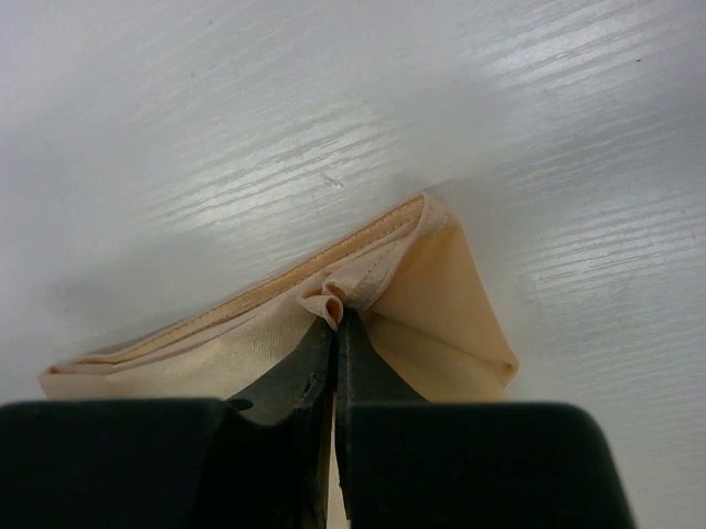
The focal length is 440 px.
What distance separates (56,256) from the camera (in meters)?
0.17

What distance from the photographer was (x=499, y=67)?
0.12 metres

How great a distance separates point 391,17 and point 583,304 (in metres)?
0.10

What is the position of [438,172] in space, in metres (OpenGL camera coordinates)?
(0.026, 0.029, -0.134)

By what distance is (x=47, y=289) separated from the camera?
0.18m

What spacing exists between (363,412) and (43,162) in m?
0.18

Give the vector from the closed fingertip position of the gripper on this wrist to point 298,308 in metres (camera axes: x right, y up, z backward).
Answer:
(-0.015, 0.005, -0.004)

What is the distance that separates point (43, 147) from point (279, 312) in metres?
0.10

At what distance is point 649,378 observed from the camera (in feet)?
0.46

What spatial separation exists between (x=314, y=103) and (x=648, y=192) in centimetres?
10.2

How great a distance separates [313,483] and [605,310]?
0.11 m

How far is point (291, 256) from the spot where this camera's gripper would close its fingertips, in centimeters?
2.9

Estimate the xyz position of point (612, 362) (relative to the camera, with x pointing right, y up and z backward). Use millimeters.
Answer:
(85, -31, -142)

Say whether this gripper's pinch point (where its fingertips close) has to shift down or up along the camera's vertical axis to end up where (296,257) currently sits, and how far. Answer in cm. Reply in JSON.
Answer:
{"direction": "up", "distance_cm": 2.3}

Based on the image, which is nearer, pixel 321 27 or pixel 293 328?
pixel 321 27

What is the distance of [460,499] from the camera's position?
0.03 m

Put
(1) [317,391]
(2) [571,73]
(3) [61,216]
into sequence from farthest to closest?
1. (3) [61,216]
2. (2) [571,73]
3. (1) [317,391]

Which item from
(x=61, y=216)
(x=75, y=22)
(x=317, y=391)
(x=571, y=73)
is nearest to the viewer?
(x=317, y=391)

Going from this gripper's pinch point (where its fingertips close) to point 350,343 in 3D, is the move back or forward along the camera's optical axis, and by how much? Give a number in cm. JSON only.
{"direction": "back", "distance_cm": 3.6}

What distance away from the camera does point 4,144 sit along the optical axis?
15.9 cm

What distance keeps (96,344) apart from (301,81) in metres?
0.14

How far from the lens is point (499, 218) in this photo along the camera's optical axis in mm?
135

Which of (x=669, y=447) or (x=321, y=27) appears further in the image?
(x=669, y=447)

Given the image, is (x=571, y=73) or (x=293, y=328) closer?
(x=571, y=73)

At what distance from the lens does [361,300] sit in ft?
0.47

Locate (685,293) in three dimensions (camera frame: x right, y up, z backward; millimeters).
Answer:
(101, -8, -131)

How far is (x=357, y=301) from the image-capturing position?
0.470 ft
